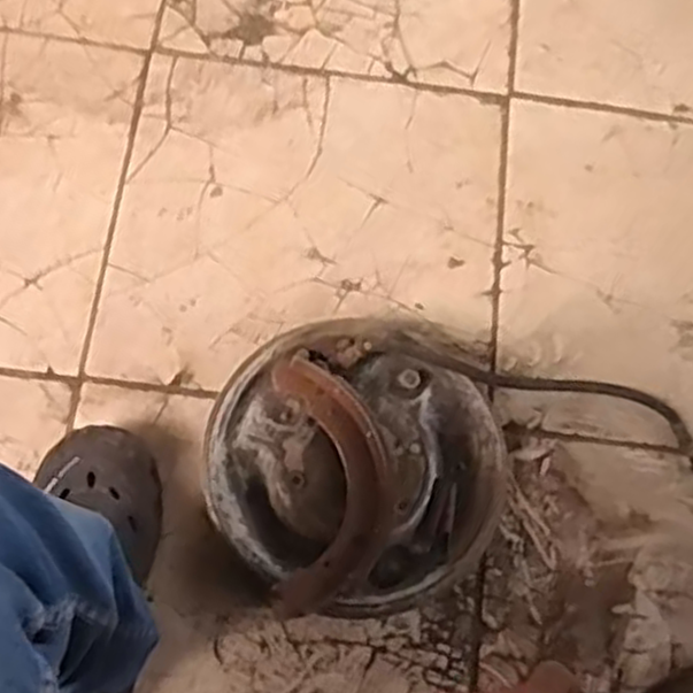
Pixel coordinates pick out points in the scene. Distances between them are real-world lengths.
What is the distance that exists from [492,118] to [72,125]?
1.521 ft

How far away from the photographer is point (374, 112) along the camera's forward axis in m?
1.032

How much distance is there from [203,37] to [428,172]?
30.8cm

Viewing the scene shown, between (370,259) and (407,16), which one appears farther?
(407,16)

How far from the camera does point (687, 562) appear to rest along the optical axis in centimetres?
82.1

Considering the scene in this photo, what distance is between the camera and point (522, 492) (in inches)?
33.37

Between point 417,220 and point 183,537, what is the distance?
1.389ft

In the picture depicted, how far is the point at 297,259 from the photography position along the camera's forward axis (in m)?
0.941

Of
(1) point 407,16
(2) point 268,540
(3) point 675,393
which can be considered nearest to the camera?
(2) point 268,540

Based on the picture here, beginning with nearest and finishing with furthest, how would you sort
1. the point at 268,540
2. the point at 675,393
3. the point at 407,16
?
the point at 268,540 < the point at 675,393 < the point at 407,16

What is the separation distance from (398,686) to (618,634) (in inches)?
8.50

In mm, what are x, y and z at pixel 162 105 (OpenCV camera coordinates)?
(-204, -258, 1022)

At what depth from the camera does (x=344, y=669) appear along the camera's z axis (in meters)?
0.752

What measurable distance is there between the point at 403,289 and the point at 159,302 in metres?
0.254

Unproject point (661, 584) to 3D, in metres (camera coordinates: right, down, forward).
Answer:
(0.302, 0.230, 0.810)

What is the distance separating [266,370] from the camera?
81.3 cm

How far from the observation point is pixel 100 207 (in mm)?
954

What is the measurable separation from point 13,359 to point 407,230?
42.9 cm

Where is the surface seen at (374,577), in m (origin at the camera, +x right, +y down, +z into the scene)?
(0.026, 0.214, 0.775)

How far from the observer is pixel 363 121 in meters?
1.026

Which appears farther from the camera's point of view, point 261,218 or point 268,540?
point 261,218

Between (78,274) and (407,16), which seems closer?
(78,274)

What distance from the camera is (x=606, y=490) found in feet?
2.779
